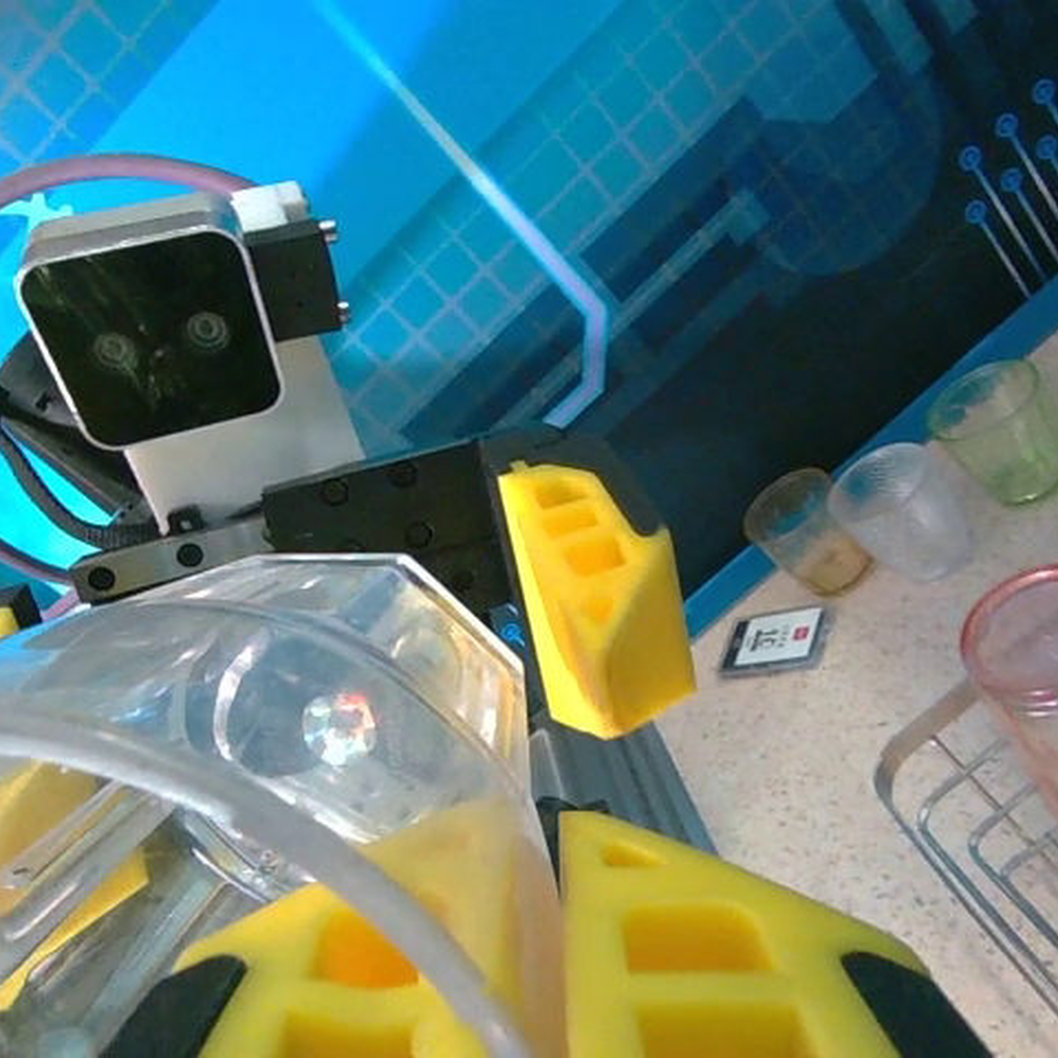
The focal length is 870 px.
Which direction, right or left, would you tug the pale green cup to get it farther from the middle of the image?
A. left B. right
B
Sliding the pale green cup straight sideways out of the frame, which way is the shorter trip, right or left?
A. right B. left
A
